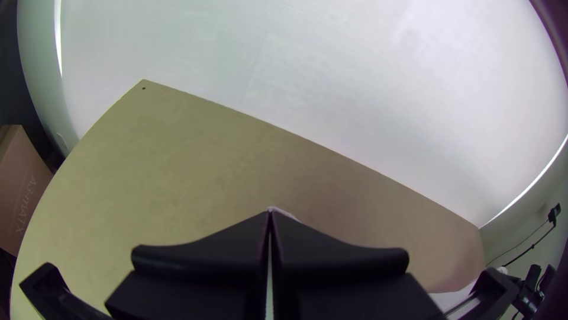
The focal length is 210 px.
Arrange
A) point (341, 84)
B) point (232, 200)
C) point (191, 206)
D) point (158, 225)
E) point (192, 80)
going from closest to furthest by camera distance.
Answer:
point (158, 225) → point (191, 206) → point (232, 200) → point (341, 84) → point (192, 80)

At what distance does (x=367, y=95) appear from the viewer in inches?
11.90

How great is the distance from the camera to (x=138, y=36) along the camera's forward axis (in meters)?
0.263

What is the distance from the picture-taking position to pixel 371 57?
25.4cm

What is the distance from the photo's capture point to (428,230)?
13.40 inches

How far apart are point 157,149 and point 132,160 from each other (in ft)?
0.127

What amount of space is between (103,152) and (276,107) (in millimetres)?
288

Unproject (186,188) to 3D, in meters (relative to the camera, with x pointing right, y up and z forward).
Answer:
(-0.102, -0.031, 0.230)

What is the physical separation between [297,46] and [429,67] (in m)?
0.225

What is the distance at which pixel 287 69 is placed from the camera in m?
0.296

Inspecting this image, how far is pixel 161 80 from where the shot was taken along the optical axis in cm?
33.2

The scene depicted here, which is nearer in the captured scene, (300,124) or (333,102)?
(333,102)

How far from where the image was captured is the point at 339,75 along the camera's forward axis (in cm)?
28.7

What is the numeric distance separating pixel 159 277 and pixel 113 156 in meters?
0.255

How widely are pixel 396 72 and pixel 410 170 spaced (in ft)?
0.805

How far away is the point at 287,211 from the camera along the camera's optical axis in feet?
0.853

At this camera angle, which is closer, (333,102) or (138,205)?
(138,205)

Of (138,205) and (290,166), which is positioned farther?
(290,166)

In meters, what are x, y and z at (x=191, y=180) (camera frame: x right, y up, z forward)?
(-0.098, -0.022, 0.239)

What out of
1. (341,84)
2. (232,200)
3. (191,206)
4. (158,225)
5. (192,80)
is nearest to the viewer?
(158,225)

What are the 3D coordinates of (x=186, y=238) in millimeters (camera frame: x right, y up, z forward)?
(-91, -82, 196)

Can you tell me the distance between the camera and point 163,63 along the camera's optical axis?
12.00 inches

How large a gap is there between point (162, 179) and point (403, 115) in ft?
1.306
